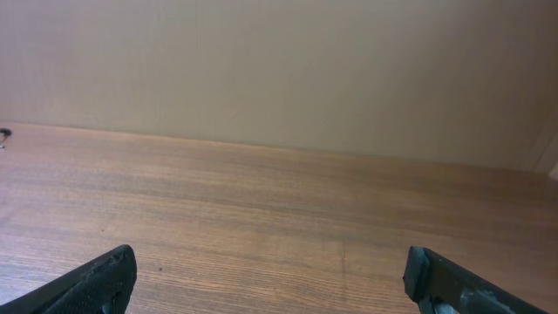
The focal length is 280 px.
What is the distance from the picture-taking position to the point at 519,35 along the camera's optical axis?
1.654 ft

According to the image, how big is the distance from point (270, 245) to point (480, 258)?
272 millimetres

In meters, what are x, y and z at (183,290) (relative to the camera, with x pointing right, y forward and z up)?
(-0.097, 0.294, -0.140)

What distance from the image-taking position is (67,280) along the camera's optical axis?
0.07 m

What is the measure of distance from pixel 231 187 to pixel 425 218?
0.31m

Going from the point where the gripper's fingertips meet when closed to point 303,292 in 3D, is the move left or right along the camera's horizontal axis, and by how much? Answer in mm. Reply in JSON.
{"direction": "right", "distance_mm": 30}

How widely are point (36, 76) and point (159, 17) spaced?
1.068 ft

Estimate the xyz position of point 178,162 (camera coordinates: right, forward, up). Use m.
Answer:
(-0.187, 0.541, -0.012)

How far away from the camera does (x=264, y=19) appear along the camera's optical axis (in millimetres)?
532

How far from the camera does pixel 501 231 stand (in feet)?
1.36

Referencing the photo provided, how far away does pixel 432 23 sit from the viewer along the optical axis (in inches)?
20.00

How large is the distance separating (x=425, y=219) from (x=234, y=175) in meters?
0.32

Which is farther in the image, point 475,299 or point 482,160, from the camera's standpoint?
point 482,160

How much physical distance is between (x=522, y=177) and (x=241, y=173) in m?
0.58

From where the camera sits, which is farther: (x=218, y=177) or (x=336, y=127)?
(x=336, y=127)

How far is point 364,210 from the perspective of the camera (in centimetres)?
44.2

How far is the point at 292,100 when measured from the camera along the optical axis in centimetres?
59.4

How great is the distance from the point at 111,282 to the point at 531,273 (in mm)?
462

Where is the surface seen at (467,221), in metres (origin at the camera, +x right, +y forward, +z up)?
(0.295, 0.432, -0.101)

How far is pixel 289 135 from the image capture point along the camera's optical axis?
628 millimetres

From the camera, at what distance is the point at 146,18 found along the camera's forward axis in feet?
1.80

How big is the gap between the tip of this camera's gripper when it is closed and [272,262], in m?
0.26

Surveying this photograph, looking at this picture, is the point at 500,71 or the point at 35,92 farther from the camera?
the point at 35,92

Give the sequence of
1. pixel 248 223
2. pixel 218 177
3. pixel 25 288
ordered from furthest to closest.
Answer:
pixel 218 177 → pixel 248 223 → pixel 25 288

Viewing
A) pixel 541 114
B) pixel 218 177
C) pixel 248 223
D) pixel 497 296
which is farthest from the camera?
pixel 541 114

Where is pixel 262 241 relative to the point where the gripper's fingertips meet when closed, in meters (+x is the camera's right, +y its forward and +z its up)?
(-0.017, 0.272, -0.075)

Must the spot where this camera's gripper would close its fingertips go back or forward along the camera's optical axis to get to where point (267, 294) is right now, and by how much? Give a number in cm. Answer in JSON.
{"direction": "forward", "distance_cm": 20.1}
